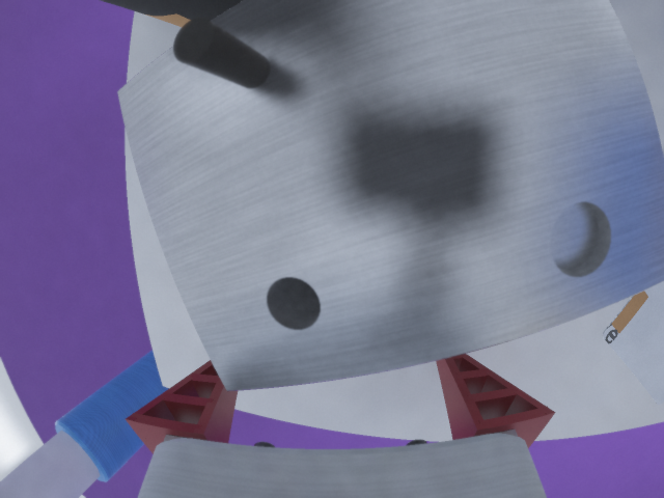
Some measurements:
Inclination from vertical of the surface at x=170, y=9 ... 4 degrees
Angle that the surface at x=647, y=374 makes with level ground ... 0 degrees
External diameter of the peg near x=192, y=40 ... 7 mm
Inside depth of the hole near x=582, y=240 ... 5 mm
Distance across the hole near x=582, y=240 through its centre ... 14 mm
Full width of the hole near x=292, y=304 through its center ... 11 mm
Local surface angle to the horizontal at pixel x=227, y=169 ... 0 degrees
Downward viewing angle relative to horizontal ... 70 degrees
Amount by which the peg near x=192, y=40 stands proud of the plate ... 19 mm
